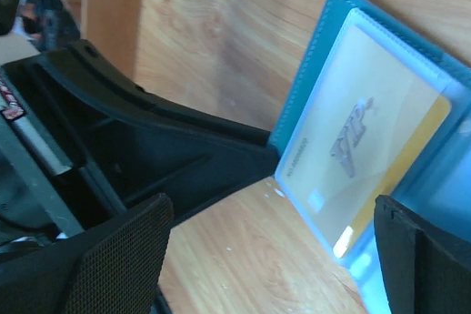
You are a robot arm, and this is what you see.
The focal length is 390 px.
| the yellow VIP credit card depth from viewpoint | 14.7 cm |
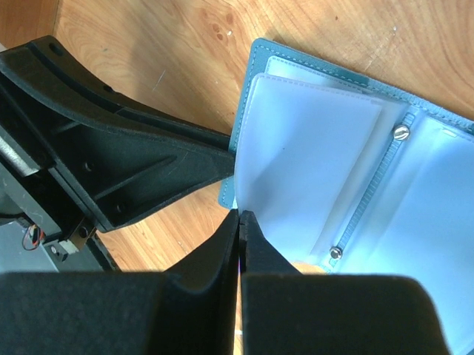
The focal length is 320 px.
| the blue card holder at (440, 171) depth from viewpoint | 12.0 cm |
